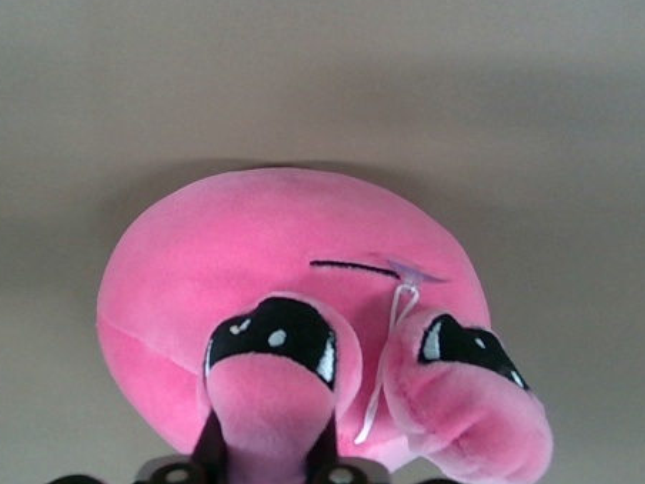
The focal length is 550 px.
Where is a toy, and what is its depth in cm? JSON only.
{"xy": [276, 299], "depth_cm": 16.6}
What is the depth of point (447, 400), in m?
0.15
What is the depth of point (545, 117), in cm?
29.9
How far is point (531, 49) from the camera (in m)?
0.28
